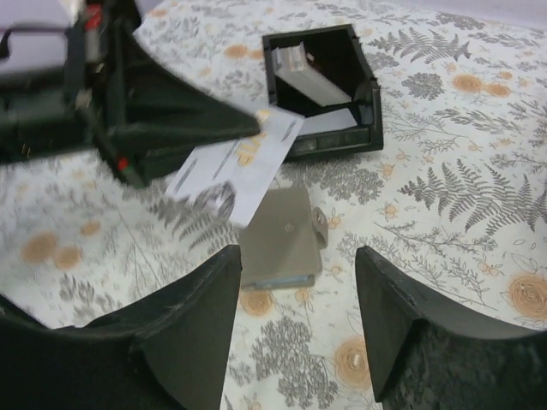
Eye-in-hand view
**Does the black box at <365, 95> lie left or right of the jaws?
a) left
b) right**
b

**Must the end effector translate rightward to align with the card holder at <279, 240>?
a) No
b) Yes**
a

**How far forward must the end effector still travel before its fingertips draw even with the black box at <365, 95>?
a) 5.7 inches
b) 24.0 inches
c) 2.8 inches
d) 11.7 inches**
d

**How much does the wrist need to advance for the fingertips to be even with the card holder at <279, 240>?
a) 8.3 inches
b) 5.1 inches**
b

